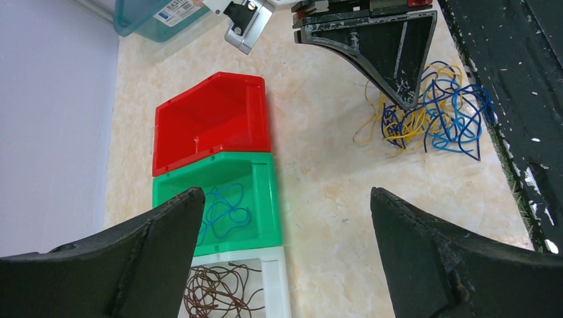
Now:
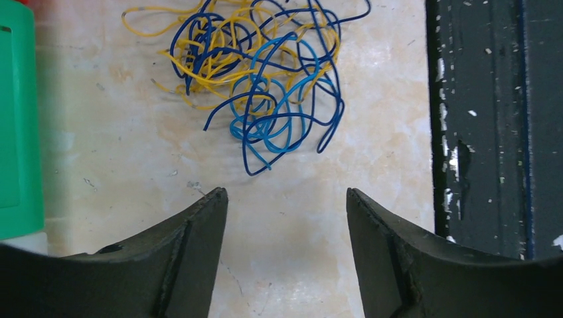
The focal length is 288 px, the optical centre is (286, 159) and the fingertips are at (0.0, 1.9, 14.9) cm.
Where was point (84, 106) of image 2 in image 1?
[292, 189]
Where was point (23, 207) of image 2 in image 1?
[275, 233]
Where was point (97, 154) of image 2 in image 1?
[300, 210]
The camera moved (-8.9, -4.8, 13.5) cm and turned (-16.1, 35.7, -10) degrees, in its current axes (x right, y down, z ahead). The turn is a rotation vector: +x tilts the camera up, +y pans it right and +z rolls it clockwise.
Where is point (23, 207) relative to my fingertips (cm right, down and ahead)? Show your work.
Match in image 1: (275, 233)
Lens distortion: small
With the camera's turn undone = (275, 233) rotated by (16.1, -35.7, 10) degrees = (56, 134)
Shift in y = 134 - 207 = -73 px
Pixels from centre = 134 - 159 = -25 px
Depth = (focal length * move down - pixels from centre * move ahead) / shift = (288 * (-4.8) - (-25) * 13.5) / (-73) = (-1382.4 - (-337.5)) / (-73) = -1044.9 / (-73) = 14.3 cm
Right of the camera ≈ -13.3 cm
Down from the camera ≈ 2.4 cm
Offset = (right, down, depth) - fingertips = (-13.3, 2.4, 14.3) - (0.0, 1.9, 14.9) = (-13.3, 0.5, -0.6) cm
Would the fingertips close on that exact spot? no
